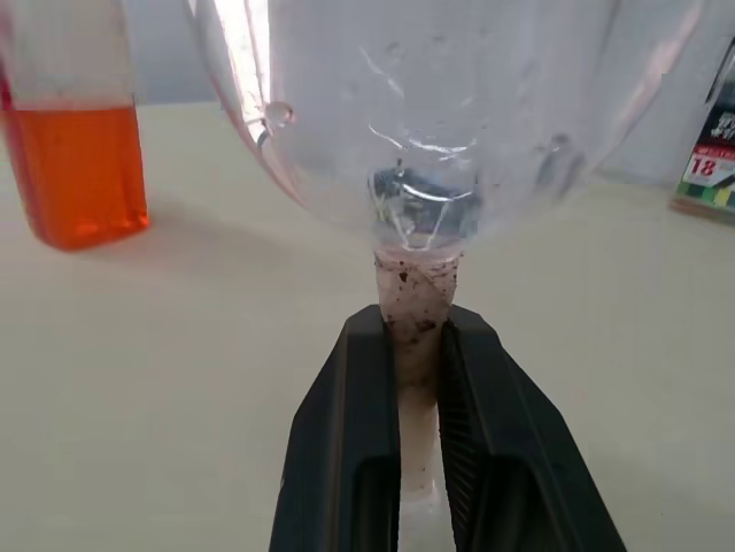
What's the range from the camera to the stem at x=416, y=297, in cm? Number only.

7.7

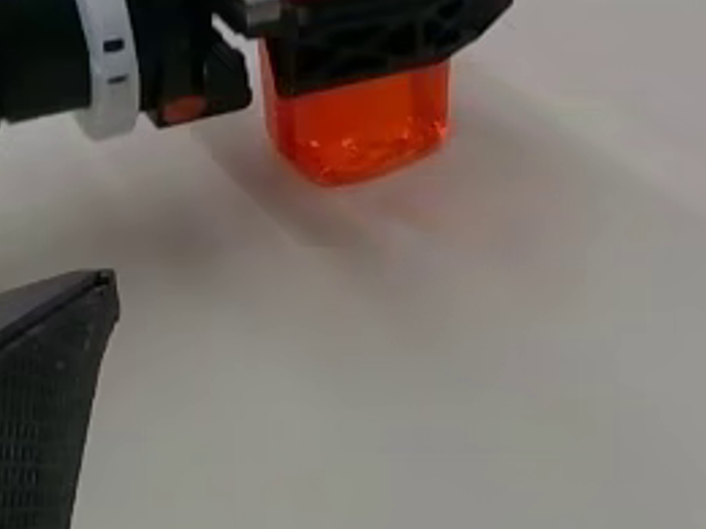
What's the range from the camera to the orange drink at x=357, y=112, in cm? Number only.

33.6

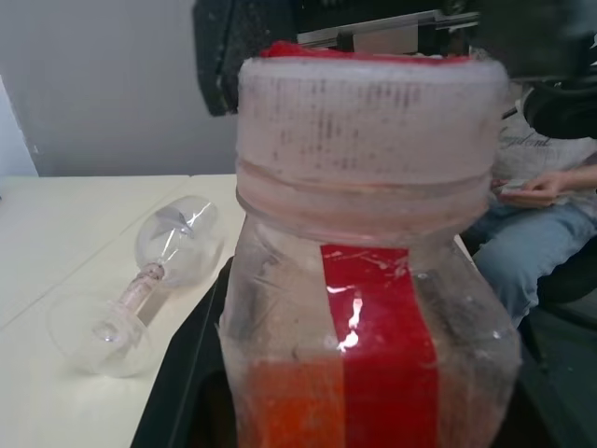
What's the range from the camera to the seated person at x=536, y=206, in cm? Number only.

88.6

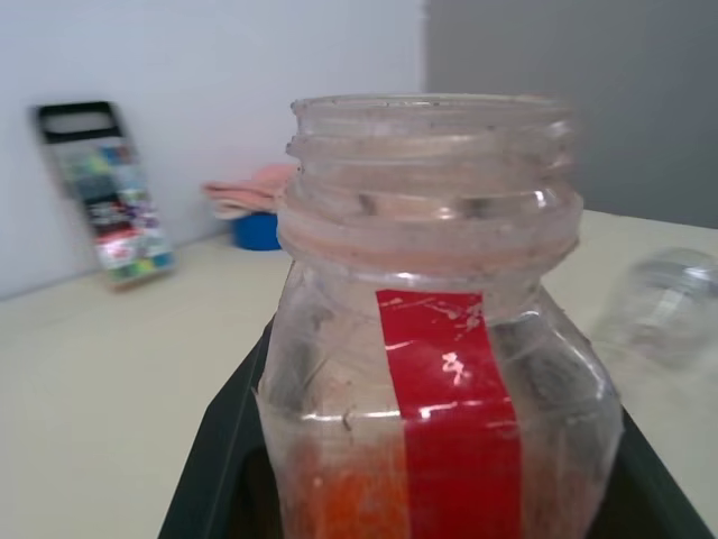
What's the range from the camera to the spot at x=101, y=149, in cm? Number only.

48.6

